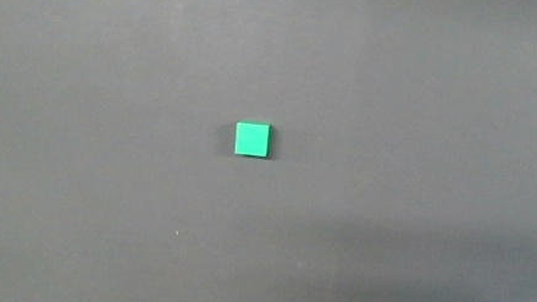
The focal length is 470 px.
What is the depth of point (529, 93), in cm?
54.8
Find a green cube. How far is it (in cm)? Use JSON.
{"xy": [252, 142], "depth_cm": 53.7}
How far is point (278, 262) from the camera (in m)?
0.60
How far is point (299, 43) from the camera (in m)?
0.54
